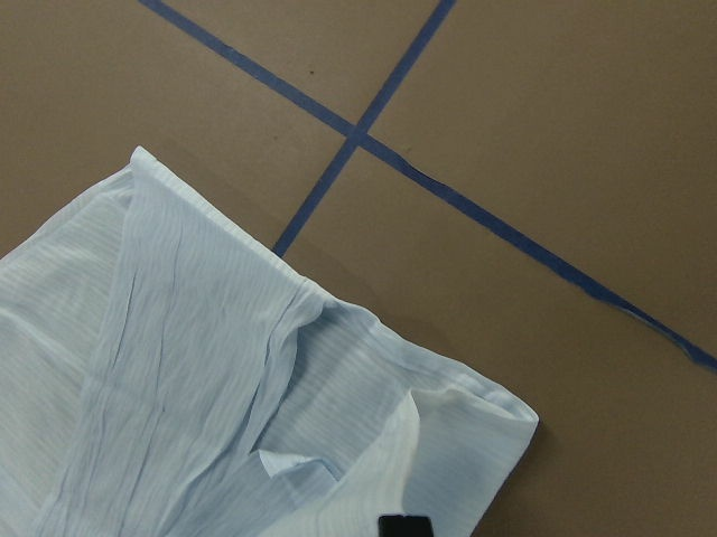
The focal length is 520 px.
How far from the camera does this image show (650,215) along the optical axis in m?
0.321

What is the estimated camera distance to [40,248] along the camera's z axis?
41.9cm

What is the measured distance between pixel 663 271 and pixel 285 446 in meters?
0.268

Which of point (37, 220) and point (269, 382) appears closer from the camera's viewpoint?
point (269, 382)

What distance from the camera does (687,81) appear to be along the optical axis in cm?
32.5

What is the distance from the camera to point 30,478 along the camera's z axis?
1.300 feet

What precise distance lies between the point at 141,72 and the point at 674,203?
0.400 metres

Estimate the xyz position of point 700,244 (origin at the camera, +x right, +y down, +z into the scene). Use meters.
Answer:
(0.206, -0.014, 0.313)

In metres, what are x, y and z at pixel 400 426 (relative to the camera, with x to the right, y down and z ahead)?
(0.026, 0.103, 0.332)

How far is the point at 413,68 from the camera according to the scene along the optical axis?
36.6 cm

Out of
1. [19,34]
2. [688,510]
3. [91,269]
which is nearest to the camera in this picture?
[688,510]

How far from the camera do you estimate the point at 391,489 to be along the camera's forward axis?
0.271 metres

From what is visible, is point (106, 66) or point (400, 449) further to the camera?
point (106, 66)

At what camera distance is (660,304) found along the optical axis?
314 mm

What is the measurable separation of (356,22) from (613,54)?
17.7cm

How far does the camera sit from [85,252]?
1.340 ft

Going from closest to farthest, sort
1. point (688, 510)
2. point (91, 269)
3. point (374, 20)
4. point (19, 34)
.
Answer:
point (688, 510), point (374, 20), point (91, 269), point (19, 34)

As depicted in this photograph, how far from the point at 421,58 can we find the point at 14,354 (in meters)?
0.390

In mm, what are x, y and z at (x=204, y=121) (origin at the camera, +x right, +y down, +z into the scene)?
(-119, -112, 398)

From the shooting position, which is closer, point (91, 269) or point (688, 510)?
point (688, 510)

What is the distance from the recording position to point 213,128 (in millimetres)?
395

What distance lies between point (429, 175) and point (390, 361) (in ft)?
0.425

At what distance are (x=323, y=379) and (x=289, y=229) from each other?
4.28 inches
